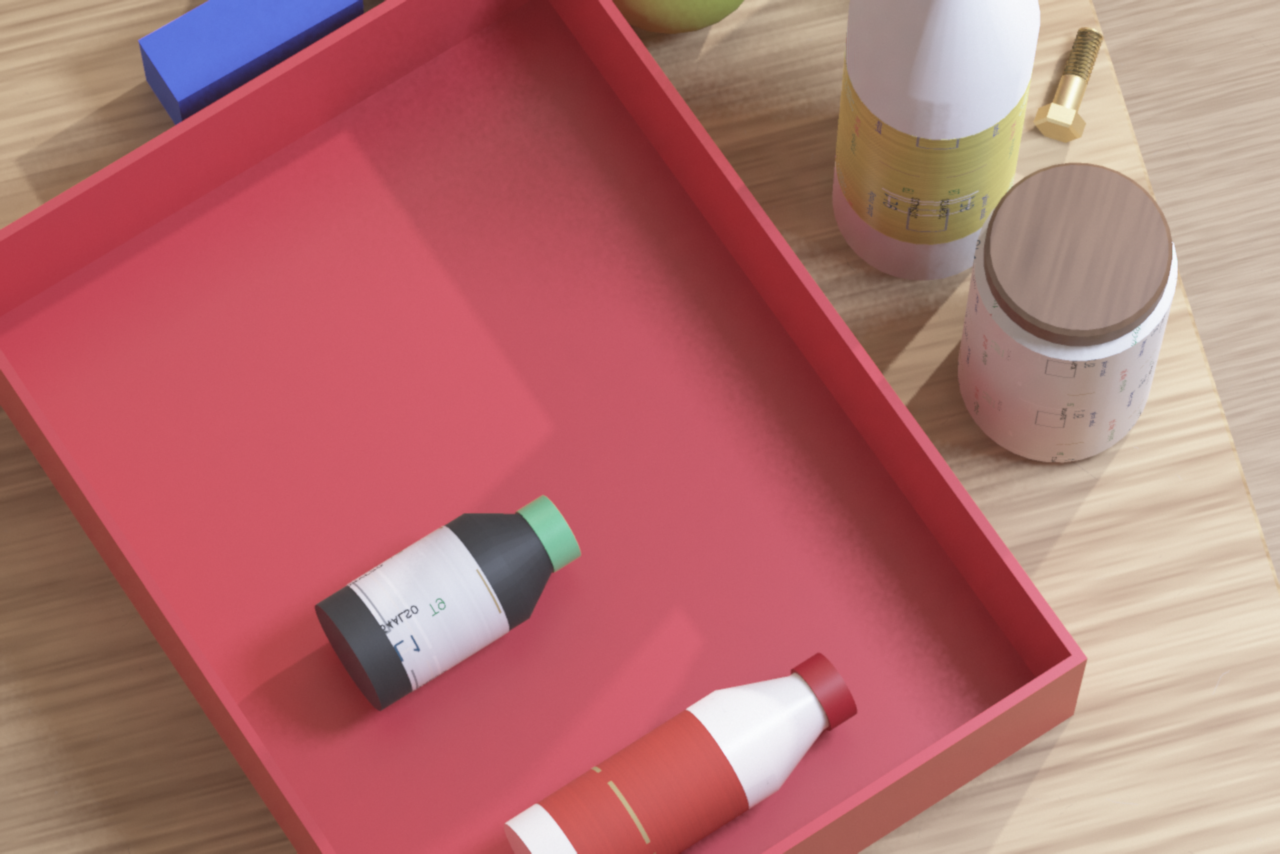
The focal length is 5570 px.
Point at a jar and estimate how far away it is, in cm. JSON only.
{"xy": [1066, 312], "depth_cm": 221.5}
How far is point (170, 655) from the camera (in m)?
2.302
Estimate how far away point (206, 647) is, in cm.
231.3
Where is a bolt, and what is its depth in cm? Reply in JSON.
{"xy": [1071, 90], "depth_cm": 239.0}
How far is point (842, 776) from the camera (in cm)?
229.4
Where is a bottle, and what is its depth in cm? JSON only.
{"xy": [444, 597], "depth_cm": 226.8}
